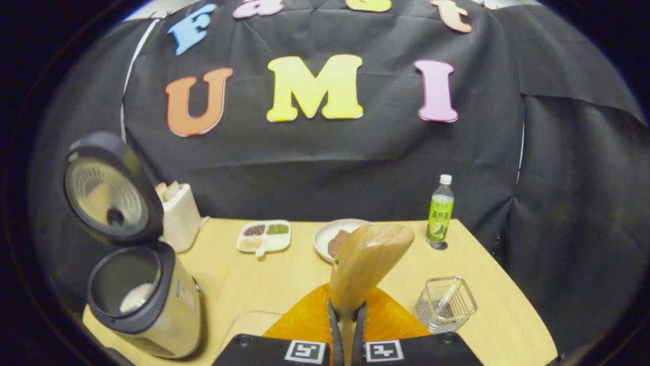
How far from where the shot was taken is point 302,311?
0.308 ft

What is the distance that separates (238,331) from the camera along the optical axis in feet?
0.884

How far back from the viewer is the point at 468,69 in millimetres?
594

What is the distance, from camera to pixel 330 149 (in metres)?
0.748

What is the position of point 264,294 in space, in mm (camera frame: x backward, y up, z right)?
(-378, -266, -137)

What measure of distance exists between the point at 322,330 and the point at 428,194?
811 millimetres

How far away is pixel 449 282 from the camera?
0.283 metres

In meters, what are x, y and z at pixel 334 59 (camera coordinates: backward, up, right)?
(-0.652, 0.521, 0.022)

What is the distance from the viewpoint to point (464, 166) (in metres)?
0.718

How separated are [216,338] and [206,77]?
0.933 m

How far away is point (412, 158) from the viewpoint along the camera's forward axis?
737mm

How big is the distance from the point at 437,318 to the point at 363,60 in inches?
33.86

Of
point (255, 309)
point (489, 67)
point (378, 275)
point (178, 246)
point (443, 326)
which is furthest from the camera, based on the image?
point (489, 67)

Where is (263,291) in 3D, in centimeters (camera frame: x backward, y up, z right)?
(-38.7, -26.2, -14.0)

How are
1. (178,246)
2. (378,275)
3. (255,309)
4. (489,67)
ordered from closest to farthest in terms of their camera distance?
(378,275)
(255,309)
(178,246)
(489,67)

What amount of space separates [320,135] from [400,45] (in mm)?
529

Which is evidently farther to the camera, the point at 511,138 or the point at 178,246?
the point at 511,138

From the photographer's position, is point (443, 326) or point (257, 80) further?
point (257, 80)

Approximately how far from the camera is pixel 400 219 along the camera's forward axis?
0.810 m

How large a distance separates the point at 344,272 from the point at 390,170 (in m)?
0.715

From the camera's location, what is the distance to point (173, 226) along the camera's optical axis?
0.464 m

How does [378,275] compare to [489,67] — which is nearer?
[378,275]

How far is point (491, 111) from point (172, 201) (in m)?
1.220
